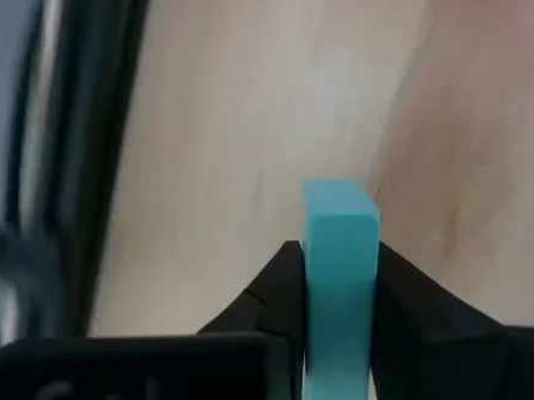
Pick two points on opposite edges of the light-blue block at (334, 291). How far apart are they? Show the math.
True size ≈ 1.4 cm
Edge pixels: (306, 291), (374, 291)
Size in the image = 374 - 306 = 68 px
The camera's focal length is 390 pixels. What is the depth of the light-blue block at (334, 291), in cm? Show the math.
Depth = focal length · true size / size in the image = 390 · 1.4 / 68 = 8.0 cm
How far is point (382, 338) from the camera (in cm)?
7.6
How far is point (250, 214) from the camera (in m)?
0.14
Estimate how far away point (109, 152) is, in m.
0.16
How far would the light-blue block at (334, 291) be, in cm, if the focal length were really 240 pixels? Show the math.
Depth = focal length · true size / size in the image = 240 · 1.4 / 68 = 4.9 cm
